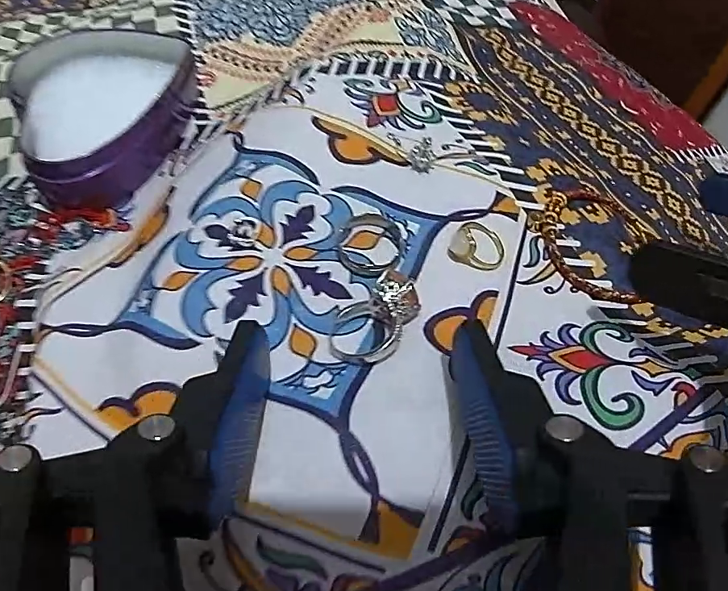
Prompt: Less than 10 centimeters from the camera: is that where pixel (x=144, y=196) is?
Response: no

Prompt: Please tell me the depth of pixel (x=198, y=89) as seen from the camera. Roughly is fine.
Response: 24 centimeters

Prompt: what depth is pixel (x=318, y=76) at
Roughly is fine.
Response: 22 centimeters

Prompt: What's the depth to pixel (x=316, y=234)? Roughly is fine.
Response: 16 centimeters

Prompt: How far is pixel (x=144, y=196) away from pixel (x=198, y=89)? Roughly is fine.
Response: 8 centimeters

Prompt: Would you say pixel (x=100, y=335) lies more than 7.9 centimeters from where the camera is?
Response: yes

